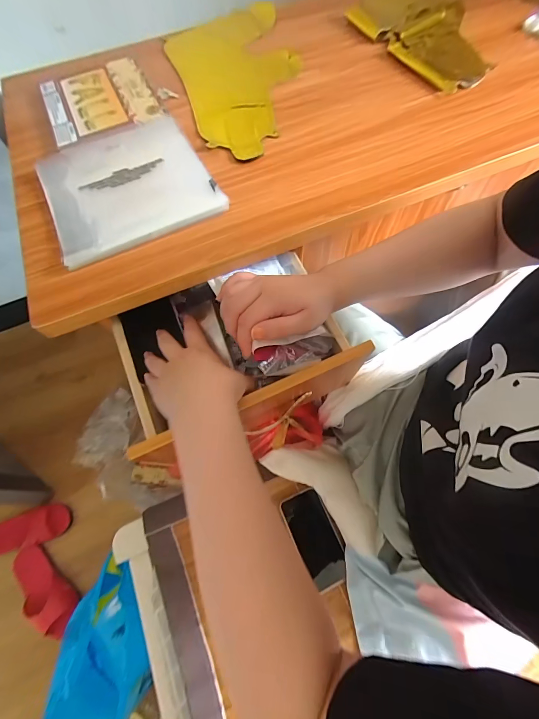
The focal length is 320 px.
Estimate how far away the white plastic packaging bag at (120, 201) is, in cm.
41.3
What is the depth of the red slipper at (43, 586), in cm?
83.6
